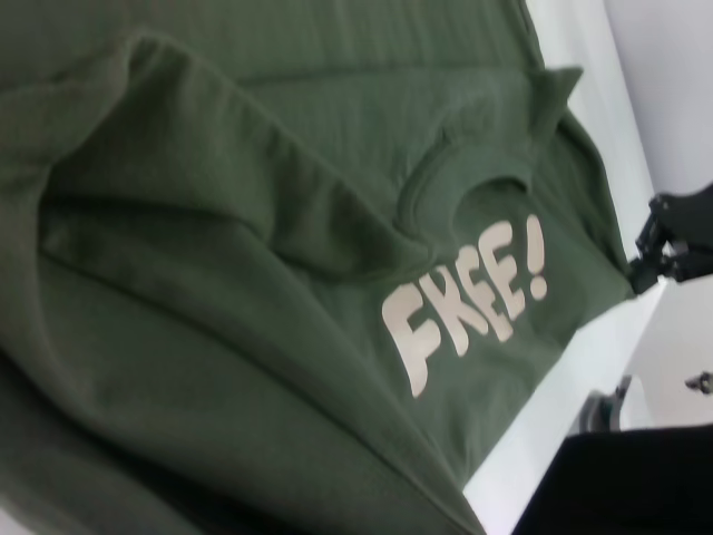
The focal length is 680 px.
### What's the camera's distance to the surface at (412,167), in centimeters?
About 34.1 cm.

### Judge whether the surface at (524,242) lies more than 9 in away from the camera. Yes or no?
Yes.

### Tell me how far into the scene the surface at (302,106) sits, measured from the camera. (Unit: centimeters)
About 27.4 cm.

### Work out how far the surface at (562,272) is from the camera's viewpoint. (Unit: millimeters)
About 488 mm.

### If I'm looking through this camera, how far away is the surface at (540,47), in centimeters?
About 56.5 cm.

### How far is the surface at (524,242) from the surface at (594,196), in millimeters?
About 176 mm.

